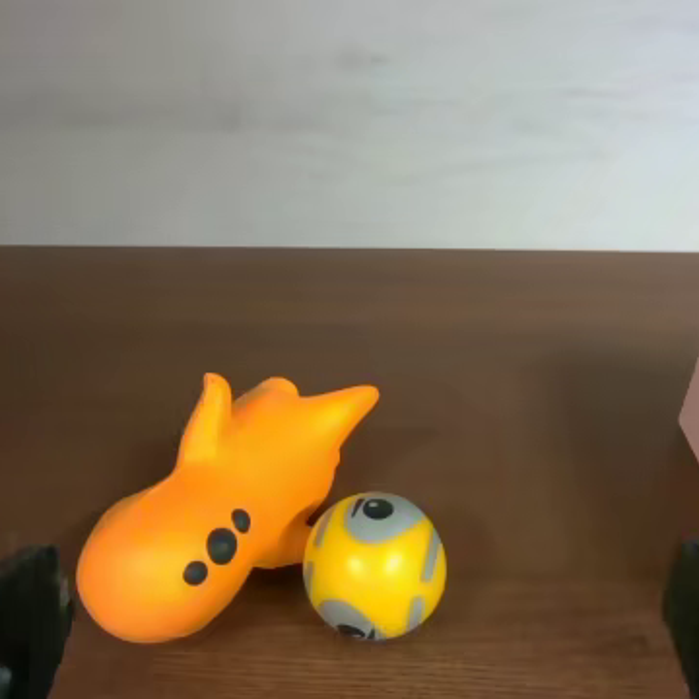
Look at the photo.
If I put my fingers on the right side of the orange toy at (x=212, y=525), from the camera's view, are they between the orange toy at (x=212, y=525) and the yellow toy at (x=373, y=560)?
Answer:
yes
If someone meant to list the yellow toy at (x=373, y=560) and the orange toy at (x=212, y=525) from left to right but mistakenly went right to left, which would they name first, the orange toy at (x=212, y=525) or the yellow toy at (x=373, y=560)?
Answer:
the yellow toy
